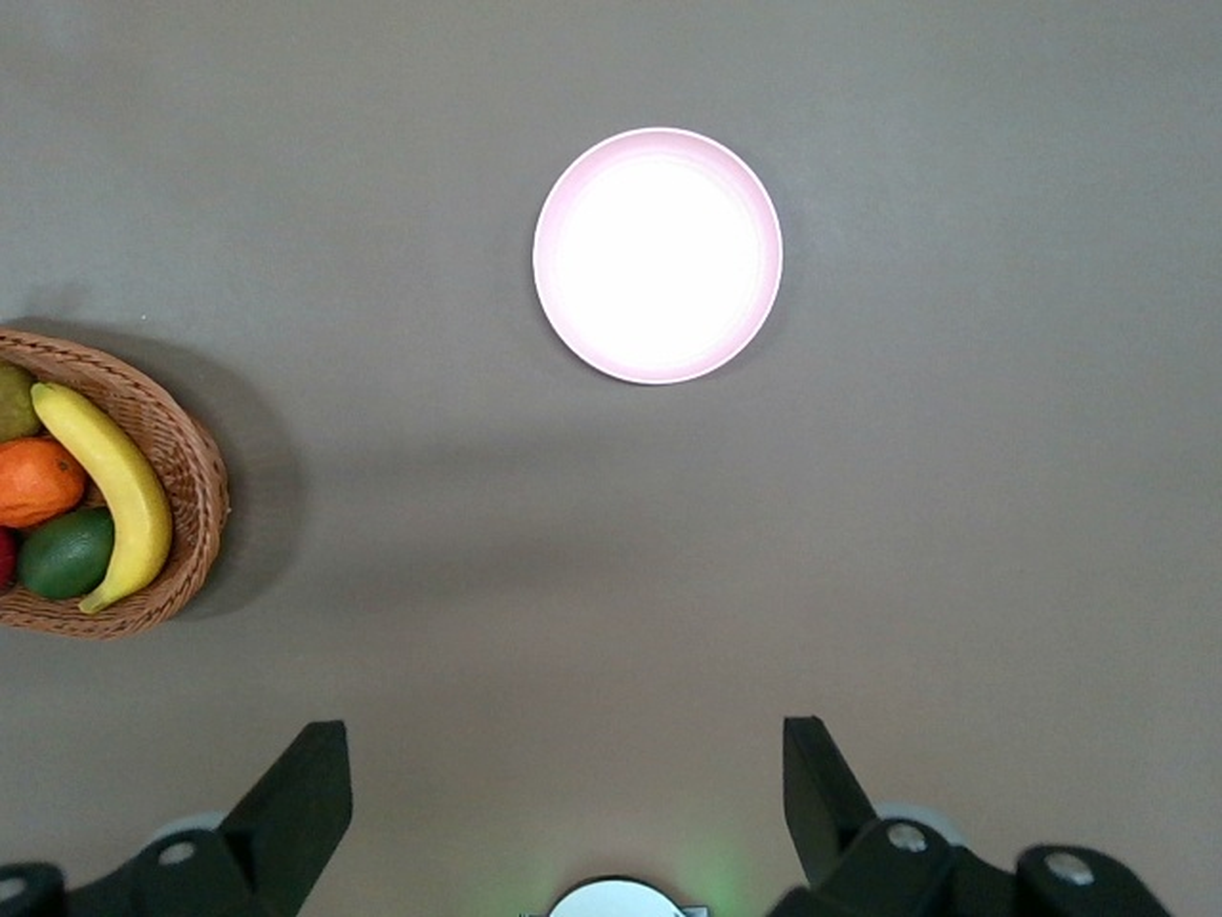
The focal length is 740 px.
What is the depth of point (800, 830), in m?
0.135
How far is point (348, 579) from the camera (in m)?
0.665
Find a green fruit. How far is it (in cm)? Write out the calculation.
Position in the image: (65, 554)
Opposite edges: (65, 514), (65, 597)
Apparent size = 597 − 514 = 83 px
Actual size ≈ 6.8 cm
Depth = focal length × actual size / apparent size = 740 × 6.8 / 83 = 60.6 cm
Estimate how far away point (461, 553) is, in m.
0.657
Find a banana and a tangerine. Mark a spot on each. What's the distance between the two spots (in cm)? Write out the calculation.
Banana: at (83, 428), depth ≈ 59.4 cm
Tangerine: at (44, 482), depth ≈ 59.4 cm
Difference across the image ≈ 5.4 cm
Depth difference = 59.4 − 59.4 = 0.0 cm
Total distance = √(difference across the image² + depth difference²) = √(5.4² + 0.0²) = 5.4 cm
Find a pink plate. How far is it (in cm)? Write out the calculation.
Position in the image: (659, 228)
Opposite edges: (657, 128), (657, 383)
Apparent size = 383 − 128 = 255 px
Actual size ≈ 19.6 cm
Depth = focal length × actual size / apparent size = 740 × 19.6 / 255 = 56.9 cm
